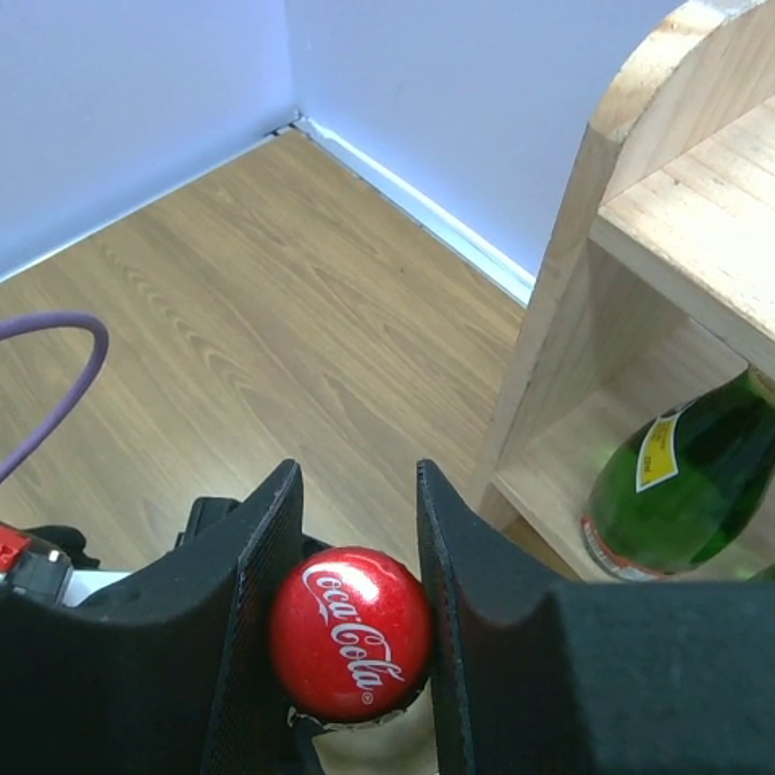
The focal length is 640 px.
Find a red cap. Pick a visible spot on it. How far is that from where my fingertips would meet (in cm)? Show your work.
Where the fingertips would meet: pixel (357, 474), depth ≈ 14.9 cm
Red cap: pixel (349, 633), depth ≈ 10.0 cm
Ahead = object depth - fingertip depth = 10.0 - 14.9 = -4.9 cm
Right of the fingertips ≈ 0.1 cm
Down from the fingertips ≈ 1.9 cm
Distance = sqrt(ahead^2 + right^2 + down^2) = sqrt((-4.9)^2 + 0.1^2 + 1.9^2) = 5.3 cm
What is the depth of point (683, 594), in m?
0.033
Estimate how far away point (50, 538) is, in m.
0.328
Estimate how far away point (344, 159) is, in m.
0.883
